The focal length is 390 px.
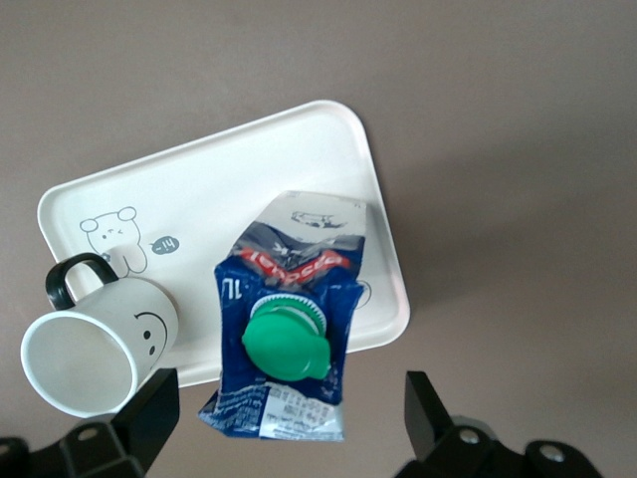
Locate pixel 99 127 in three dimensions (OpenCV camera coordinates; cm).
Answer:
(-19.6, -9.9, 33.7)

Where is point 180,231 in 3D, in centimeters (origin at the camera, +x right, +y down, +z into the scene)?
(-12.9, -0.8, 35.3)

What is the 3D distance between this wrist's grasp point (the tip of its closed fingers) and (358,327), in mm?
196

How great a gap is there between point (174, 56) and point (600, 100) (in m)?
0.339

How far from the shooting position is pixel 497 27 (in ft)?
0.943

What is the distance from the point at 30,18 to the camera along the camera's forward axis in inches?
12.57

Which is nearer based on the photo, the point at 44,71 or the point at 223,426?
the point at 223,426

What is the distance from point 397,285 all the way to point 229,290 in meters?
0.208

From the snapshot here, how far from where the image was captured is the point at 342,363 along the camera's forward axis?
162mm

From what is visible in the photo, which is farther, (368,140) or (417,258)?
(417,258)

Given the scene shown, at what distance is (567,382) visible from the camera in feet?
1.170

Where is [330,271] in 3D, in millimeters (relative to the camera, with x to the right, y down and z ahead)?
(4, 13, 167)

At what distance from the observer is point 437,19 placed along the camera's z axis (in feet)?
0.952

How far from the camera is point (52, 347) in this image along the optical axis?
0.323 meters

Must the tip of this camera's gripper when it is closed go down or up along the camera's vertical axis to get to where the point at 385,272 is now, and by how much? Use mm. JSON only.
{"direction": "up", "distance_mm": 32}

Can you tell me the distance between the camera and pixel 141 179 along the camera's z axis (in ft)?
1.127

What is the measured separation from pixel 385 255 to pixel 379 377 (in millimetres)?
127

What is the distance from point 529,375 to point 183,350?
337 millimetres

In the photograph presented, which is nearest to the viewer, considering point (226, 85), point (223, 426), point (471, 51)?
point (223, 426)

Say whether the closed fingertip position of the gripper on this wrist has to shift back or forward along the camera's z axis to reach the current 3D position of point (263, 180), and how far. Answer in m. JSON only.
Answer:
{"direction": "forward", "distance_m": 0.167}

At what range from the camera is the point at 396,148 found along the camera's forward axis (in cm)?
31.8

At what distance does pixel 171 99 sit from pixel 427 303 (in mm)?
286

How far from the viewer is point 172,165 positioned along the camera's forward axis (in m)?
0.337

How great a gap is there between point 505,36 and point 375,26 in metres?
0.098

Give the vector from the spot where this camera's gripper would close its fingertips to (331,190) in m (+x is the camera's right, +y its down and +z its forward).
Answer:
(0.020, -0.102, 0.162)

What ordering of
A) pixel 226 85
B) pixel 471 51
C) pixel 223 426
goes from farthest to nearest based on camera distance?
1. pixel 226 85
2. pixel 471 51
3. pixel 223 426

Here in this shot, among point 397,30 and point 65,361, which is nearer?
point 397,30
